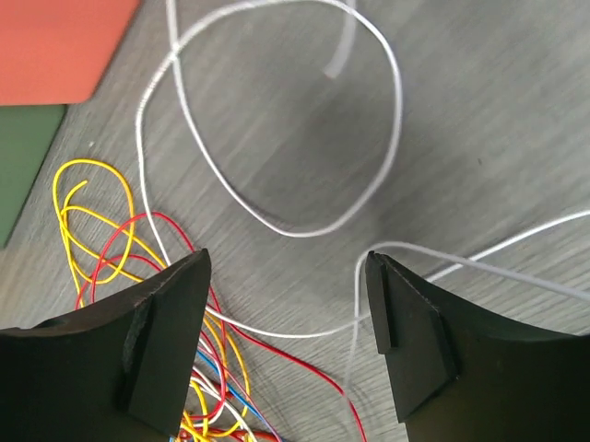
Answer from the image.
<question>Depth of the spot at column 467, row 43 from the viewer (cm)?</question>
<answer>12.3 cm</answer>
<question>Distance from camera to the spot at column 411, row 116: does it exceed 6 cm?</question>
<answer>Yes</answer>
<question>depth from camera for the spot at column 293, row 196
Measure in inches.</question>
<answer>6.6 in</answer>
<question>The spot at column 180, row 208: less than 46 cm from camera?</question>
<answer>Yes</answer>
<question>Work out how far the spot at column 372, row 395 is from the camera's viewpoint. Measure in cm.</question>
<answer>18.2 cm</answer>
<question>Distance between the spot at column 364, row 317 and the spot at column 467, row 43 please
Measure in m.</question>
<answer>0.120 m</answer>
